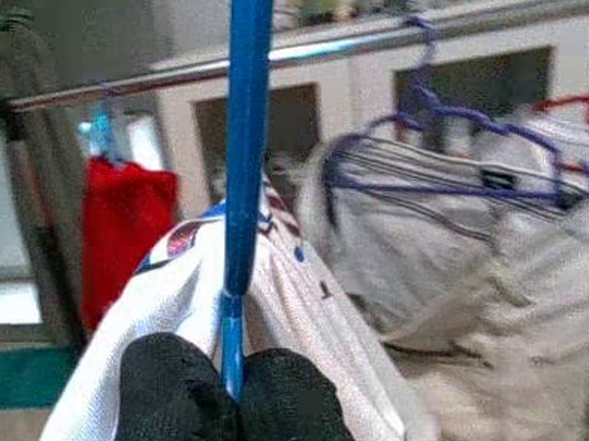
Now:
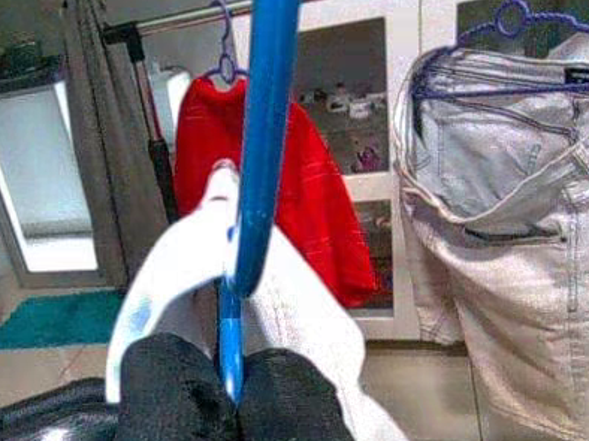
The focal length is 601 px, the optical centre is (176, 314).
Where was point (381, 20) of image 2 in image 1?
[314, 86]
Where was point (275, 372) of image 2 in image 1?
on the gripper
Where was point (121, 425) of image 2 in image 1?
on the gripper
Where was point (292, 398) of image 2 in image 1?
on the gripper
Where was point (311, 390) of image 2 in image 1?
on the gripper
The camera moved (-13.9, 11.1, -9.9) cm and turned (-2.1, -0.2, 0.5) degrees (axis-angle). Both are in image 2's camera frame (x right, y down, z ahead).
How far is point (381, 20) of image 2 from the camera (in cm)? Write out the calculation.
In image 1: (314, 86)
Lens distortion: small
With the camera's turn undone = (314, 86) rotated by (2.1, 0.2, -0.5) degrees = (316, 59)
Parallax in x = 316 − 381 = -65 px
Pixels from centre = 316 − 176 = 140 px
Depth = (focal length × move right − pixels from centre × move ahead) ÷ parallax = (601 × (-13.9) − 140 × (-9.9)) ÷ (-65) = (-8353.9 − (-1386)) ÷ (-65) = -6967.9 ÷ (-65) = 107.2 cm
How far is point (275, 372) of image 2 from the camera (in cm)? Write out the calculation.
In image 1: it moves with the camera, so can't triangulate
Depth by eye ≈ 8.4 cm
